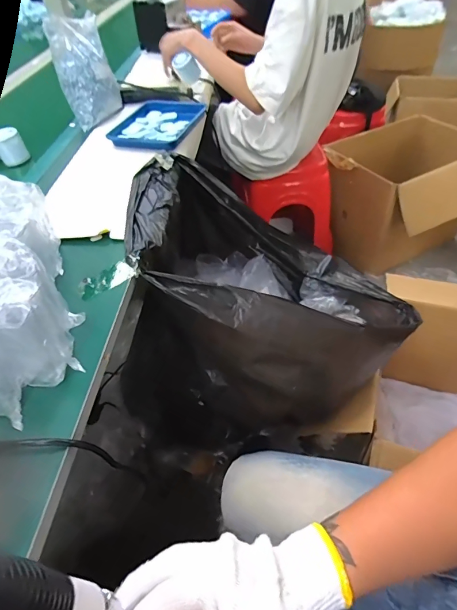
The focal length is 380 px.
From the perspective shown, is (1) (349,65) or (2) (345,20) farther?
(1) (349,65)

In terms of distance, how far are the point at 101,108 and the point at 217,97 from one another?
40.8 centimetres

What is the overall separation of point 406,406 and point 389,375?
101 millimetres

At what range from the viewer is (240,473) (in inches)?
21.30

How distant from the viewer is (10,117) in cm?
107.2

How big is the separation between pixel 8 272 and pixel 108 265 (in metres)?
0.162

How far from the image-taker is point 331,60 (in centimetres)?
96.6

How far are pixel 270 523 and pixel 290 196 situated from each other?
41.93 inches

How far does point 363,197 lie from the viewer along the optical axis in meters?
1.440

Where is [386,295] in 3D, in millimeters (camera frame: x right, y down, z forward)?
(334, -19, 800)

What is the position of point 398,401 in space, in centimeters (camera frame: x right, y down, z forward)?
(45.2, 25.8, 100.7)

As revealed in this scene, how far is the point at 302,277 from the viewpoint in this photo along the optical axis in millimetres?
850

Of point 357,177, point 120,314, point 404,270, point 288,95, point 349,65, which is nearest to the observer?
point 120,314

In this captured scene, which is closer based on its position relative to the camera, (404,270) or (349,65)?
(349,65)

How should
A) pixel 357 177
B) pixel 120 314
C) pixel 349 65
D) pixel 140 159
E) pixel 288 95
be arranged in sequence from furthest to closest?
pixel 357 177, pixel 349 65, pixel 288 95, pixel 140 159, pixel 120 314

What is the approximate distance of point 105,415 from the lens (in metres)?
1.050

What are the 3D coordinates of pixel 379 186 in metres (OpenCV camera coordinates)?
(0.555, -0.435, 1.392)

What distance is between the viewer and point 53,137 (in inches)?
44.78

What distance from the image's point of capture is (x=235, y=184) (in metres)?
1.296

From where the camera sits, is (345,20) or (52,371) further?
(345,20)

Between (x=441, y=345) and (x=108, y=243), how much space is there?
32.78 inches

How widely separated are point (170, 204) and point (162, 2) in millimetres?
1003

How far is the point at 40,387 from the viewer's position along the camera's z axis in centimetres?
41.5
